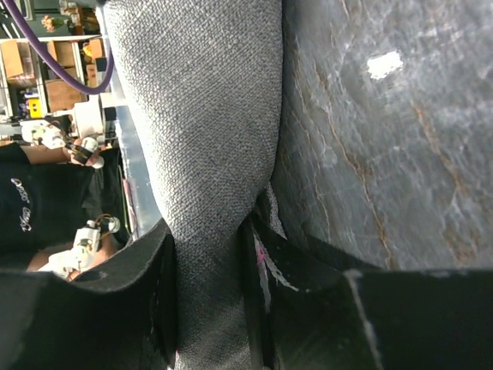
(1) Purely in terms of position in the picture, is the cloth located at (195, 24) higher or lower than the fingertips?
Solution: higher
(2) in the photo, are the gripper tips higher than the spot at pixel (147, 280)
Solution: yes
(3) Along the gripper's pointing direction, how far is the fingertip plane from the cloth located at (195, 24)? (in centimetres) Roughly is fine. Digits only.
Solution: 1
